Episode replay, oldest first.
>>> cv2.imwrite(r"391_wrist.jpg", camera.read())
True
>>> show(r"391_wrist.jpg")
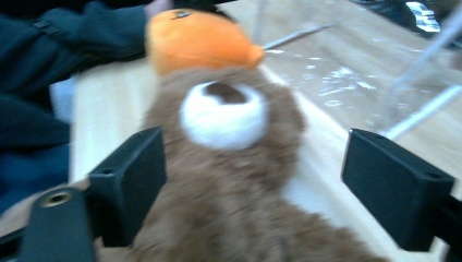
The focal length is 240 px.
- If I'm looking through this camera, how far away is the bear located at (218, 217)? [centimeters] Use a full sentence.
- As far as I can tell, the bear located at (218, 217) is 13.6 cm from the camera.
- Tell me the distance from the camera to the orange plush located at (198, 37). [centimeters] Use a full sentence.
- The picture puts the orange plush located at (198, 37) at a depth of 26.7 cm.
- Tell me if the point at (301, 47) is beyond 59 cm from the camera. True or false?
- False.
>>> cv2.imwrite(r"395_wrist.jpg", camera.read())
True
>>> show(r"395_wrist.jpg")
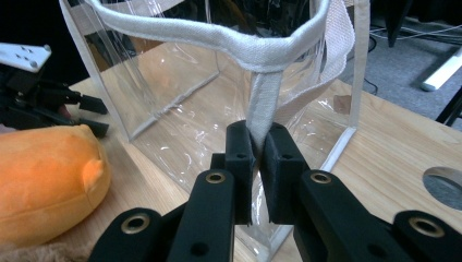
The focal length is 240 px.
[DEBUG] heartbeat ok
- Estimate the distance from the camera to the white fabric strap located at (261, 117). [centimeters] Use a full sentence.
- Relative to the camera, the white fabric strap located at (261, 117) sits at a depth of 9.4 cm.
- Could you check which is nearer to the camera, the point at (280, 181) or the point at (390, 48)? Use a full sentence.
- Comparing the point at (280, 181) with the point at (390, 48), the nearer to the camera is the point at (280, 181).
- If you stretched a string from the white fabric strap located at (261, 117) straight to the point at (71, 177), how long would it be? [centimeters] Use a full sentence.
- The direct distance between the white fabric strap located at (261, 117) and the point at (71, 177) works out to 20.5 cm.
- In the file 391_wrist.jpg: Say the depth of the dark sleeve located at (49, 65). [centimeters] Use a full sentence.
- The estimated depth of the dark sleeve located at (49, 65) from the camera is 34.5 cm.
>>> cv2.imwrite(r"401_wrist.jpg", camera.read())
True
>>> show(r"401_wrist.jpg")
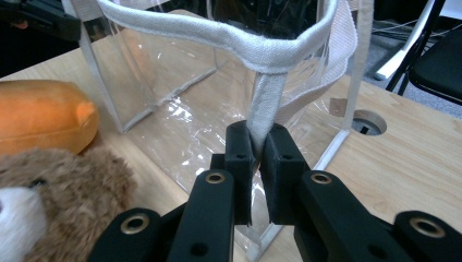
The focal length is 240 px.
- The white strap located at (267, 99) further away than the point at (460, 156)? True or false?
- False.
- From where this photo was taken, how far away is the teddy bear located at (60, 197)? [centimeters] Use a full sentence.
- The camera sees the teddy bear located at (60, 197) at a depth of 16.9 cm.
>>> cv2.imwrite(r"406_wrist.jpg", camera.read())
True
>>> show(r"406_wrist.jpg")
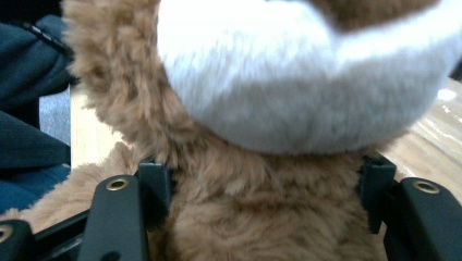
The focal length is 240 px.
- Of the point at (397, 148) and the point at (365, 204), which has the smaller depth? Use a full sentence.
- The nearer to the camera, of the point at (397, 148) and the point at (365, 204), is the point at (365, 204).
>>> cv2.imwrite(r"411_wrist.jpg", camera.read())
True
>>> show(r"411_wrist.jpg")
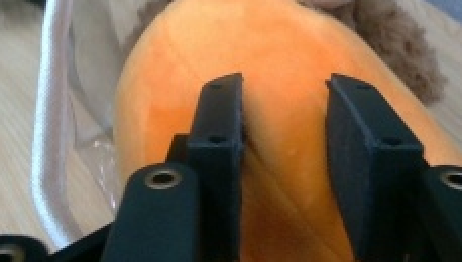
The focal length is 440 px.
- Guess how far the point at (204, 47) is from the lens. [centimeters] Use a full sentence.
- From where the picture was taken, the point at (204, 47) is about 11.4 cm away.
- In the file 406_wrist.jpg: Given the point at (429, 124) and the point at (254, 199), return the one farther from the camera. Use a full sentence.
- When the point at (429, 124) and the point at (254, 199) are compared by camera distance, the farther is the point at (429, 124).
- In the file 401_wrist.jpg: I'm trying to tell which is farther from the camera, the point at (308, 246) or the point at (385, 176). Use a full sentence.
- Comparing how far the point at (308, 246) and the point at (385, 176) are from the camera, the farther is the point at (385, 176).
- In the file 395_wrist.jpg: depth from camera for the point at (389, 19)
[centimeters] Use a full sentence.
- The picture puts the point at (389, 19) at a depth of 140.4 cm.
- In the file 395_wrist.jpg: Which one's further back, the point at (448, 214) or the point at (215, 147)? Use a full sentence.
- Of the point at (448, 214) and the point at (215, 147), the camera is farther from the point at (215, 147).
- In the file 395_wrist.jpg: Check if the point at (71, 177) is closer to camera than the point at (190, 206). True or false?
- False.
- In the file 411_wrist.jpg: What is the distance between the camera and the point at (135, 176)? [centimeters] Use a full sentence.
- The estimated depth of the point at (135, 176) from the camera is 7.1 cm.
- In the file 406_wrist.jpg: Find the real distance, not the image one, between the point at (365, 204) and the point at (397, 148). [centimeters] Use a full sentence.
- A string stretched from the point at (365, 204) to the point at (397, 148) would measure 26.5 cm.
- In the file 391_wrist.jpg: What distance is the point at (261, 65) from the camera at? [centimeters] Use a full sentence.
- The distance from the camera to the point at (261, 65) is 39.0 cm.
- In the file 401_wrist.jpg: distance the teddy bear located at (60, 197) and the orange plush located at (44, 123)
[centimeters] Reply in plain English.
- Straight-line distance, the teddy bear located at (60, 197) to the orange plush located at (44, 123): 11.8 cm.
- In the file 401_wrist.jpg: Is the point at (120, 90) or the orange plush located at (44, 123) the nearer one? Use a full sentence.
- Comparing the point at (120, 90) with the orange plush located at (44, 123), the nearer to the camera is the orange plush located at (44, 123).
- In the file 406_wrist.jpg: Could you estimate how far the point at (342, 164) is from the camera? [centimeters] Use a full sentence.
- Looking through the camera, the point at (342, 164) is about 7.2 cm away.
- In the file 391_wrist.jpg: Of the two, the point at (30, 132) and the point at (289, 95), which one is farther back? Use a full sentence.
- Looking at the point at (30, 132) and the point at (289, 95), the one further back is the point at (30, 132).
